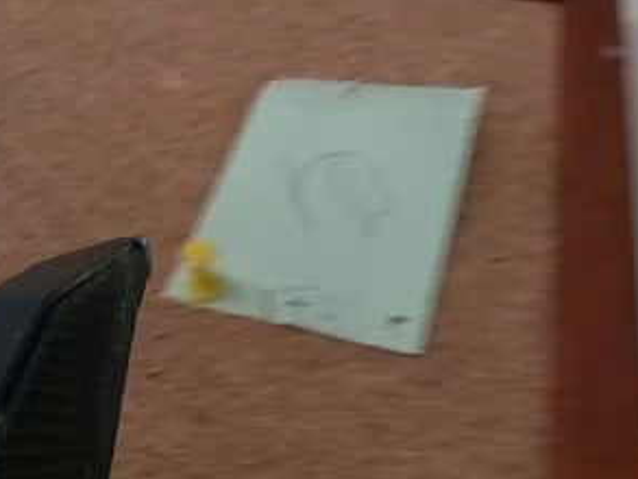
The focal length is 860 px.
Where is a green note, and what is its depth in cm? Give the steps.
Location: (327, 218)
Endpoints: (226, 172), (453, 224)
Size in the image = √((453 − 226)² + (224 − 172)²) = 233 px
Real size ≈ 5.0 cm
Depth = focal length × real size ÷ size in the image = 860 × 5.0 ÷ 233 = 18.5 cm
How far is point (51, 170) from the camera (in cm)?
18.6
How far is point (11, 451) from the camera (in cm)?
6.4
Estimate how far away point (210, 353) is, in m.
0.154
